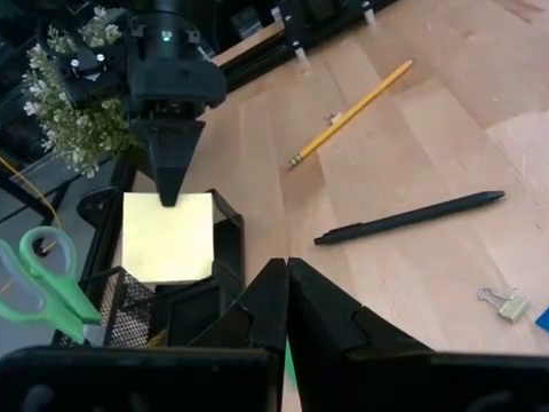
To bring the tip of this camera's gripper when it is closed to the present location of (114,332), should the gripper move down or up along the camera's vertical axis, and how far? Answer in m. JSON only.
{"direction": "down", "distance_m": 0.078}

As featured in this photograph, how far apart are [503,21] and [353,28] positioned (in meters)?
0.202

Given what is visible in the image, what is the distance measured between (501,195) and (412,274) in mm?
87

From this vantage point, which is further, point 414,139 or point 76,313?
point 414,139

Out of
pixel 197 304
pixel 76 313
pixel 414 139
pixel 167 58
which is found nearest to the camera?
pixel 167 58

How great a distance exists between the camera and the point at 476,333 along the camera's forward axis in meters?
0.235

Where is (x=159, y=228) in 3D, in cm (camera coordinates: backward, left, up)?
(-31.9, 10.1, -2.0)

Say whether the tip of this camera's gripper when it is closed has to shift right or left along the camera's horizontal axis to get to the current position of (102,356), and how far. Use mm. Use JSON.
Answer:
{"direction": "left", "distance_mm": 20}

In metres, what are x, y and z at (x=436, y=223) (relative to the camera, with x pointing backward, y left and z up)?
(-0.294, -0.124, -0.014)

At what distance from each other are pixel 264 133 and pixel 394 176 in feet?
0.657

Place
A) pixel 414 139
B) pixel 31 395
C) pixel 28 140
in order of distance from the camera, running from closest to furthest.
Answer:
pixel 31 395, pixel 414 139, pixel 28 140

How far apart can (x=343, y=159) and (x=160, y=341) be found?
24.5cm

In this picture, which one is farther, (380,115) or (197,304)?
(380,115)

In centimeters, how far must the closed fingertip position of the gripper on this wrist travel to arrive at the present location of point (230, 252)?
26.3

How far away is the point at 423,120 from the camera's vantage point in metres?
0.367

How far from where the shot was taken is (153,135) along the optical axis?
0.312 m

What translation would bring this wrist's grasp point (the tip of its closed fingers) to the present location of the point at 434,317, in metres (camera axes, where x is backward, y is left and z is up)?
(-0.142, -0.103, -0.054)

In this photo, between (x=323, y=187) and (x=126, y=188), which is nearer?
(x=323, y=187)

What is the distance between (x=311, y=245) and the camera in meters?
0.336

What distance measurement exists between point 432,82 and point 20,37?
361.2cm

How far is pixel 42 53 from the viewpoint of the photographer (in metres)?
0.392

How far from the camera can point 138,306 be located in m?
0.306

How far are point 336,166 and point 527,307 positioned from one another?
0.669ft

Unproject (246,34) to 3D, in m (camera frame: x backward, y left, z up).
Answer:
(-0.842, 0.065, 0.389)

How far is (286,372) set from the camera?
0.895 feet

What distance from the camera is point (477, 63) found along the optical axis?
382 mm

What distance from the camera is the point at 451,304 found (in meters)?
0.252
